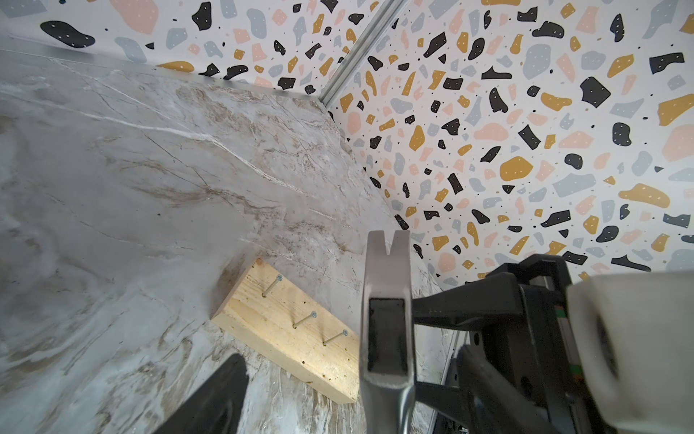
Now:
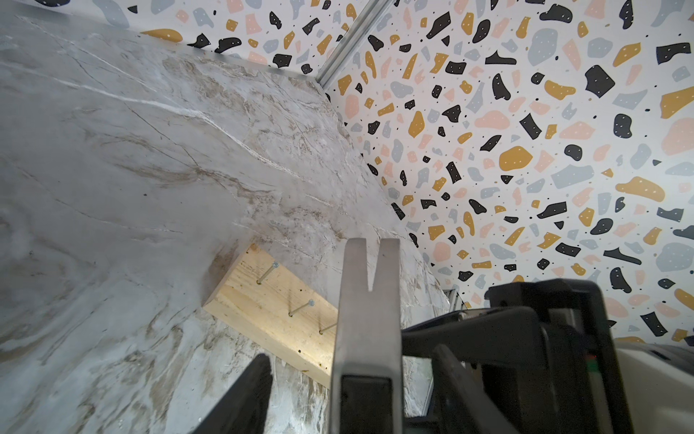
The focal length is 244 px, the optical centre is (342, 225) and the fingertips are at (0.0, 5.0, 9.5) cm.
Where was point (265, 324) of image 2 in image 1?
[270, 335]
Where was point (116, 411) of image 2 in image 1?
[130, 420]
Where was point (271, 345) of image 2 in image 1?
[276, 356]
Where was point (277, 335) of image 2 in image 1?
[281, 346]
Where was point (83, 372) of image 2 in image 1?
[101, 382]
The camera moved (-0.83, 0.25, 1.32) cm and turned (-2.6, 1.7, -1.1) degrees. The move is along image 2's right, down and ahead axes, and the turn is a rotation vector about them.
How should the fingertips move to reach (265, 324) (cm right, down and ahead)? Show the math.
Match in image 1: (270, 335)
Lens distortion: small
With the camera's turn undone = (270, 335) rotated by (2.6, -1.7, 1.1) degrees = (262, 321)
Disparity in x = 262 - 265 = -3 px, too small to triangulate
Depth by eye ≈ 26.4 cm
Right of the camera ≈ -8.3 cm
Down from the camera ≈ 9.9 cm
Offset = (right, down, depth) - fingertips = (-8.3, 9.9, 26.4) - (0.0, 5.0, 9.5) = (-8.3, 4.9, 16.9) cm
Between the fingers? no
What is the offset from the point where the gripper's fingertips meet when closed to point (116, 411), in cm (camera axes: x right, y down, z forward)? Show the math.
Match in image 1: (130, 420)
Lens distortion: small
With the camera's turn undone = (130, 420) rotated by (2.6, -1.7, 1.1) degrees = (121, 403)
Disparity in y = 403 - 411 = -8 px, too small to triangulate
Depth by eye ≈ 19.3 cm
Right of the camera ≈ -18.0 cm
Down from the camera ≈ 13.8 cm
Offset = (right, down, depth) - fingertips = (-18.0, 13.8, 19.3) - (0.0, 5.0, 9.5) = (-18.0, 8.8, 9.8) cm
Between the fingers? no
